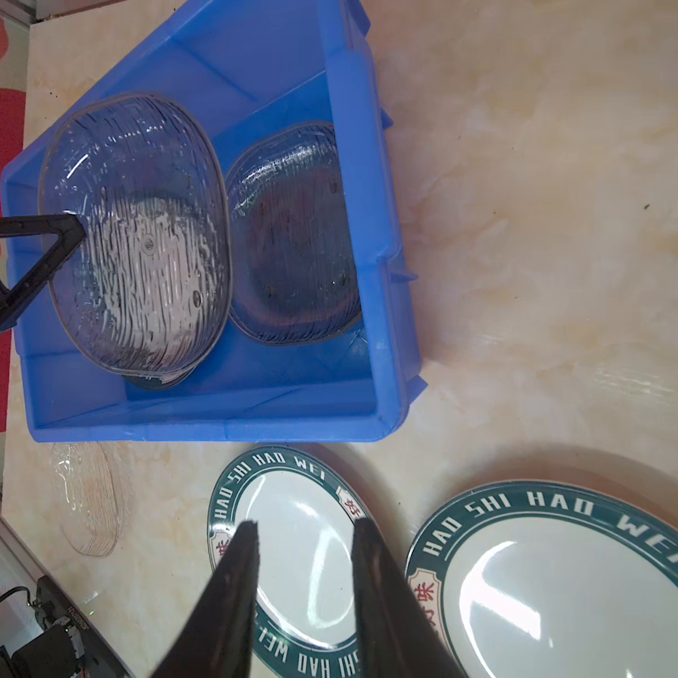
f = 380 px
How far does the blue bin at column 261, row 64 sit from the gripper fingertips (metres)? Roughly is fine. 0.28 metres
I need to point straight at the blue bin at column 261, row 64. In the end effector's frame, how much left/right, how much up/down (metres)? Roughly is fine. left: 0.03 metres, then up: 0.12 metres
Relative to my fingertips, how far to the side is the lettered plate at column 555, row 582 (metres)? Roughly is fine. right: 0.15 metres
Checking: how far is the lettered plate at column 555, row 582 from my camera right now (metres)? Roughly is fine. 0.22 metres
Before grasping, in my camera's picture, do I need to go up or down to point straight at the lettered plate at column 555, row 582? down
